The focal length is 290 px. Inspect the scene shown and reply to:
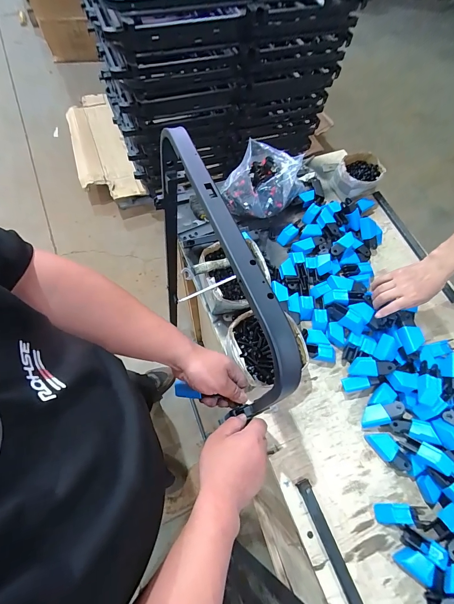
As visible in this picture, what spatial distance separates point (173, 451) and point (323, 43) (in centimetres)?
195.0

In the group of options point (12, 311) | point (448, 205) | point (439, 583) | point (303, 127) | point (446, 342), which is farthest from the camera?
point (448, 205)

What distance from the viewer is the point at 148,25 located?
1.13 metres

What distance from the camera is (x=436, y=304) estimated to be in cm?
74.7

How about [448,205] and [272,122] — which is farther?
[448,205]

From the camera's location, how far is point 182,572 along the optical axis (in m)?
0.29

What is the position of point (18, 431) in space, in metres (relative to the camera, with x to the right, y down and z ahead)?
(-0.154, 0.096, 0.216)

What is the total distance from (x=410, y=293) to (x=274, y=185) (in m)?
0.41

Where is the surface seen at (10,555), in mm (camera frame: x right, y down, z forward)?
(-133, 156, 179)

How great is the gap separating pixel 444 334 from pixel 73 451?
2.641ft

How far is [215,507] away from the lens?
13.24 inches

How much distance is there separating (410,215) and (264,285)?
2285 millimetres

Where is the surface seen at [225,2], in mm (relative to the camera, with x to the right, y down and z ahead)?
(-5, -1223, 1191)

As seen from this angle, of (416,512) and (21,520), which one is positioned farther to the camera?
(416,512)

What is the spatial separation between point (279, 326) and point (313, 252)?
471 millimetres

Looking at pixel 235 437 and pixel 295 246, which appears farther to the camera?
pixel 295 246

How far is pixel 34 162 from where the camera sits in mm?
2141

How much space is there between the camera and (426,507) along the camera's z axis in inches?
21.19

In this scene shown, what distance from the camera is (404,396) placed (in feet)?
2.01

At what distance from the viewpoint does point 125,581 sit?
0.26m

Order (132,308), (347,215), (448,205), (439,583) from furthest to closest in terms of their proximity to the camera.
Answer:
(448,205), (347,215), (439,583), (132,308)

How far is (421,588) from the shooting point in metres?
0.49

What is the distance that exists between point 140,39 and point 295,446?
153.4 cm
